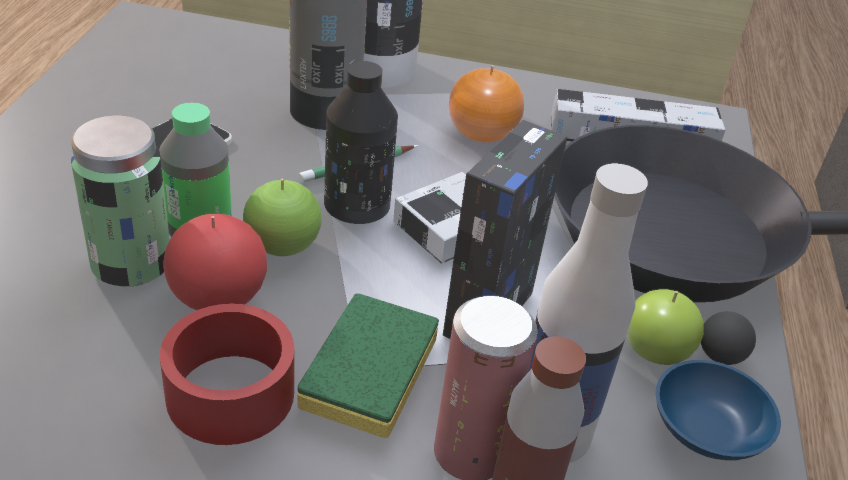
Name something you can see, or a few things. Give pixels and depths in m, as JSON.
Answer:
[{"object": "bottle", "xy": [544, 415], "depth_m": 0.551}, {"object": "sponge", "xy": [368, 365], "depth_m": 0.686}]

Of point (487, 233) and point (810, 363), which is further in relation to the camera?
point (810, 363)

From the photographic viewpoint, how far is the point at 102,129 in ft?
2.315

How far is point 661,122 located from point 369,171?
0.341 metres

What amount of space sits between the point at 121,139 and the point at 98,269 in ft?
0.387

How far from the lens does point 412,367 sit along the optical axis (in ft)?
2.259

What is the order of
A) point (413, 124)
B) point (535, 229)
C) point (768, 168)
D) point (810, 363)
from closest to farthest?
point (535, 229), point (768, 168), point (413, 124), point (810, 363)

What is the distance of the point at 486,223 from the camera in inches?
26.06

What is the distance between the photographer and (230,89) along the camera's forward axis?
1.014 m

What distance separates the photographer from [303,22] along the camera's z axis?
89.7cm

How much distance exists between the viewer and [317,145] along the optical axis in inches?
37.24

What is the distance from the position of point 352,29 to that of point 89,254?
33.4 cm

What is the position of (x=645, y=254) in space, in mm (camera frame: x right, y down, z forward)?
(204, 13, 851)

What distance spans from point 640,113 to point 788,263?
25.4 centimetres

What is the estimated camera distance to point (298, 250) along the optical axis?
79.1cm

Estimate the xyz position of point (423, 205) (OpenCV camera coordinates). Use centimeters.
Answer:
(0.0, -3.1, 83.6)

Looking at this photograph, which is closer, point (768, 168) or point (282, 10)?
point (768, 168)

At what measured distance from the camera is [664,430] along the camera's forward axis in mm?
697
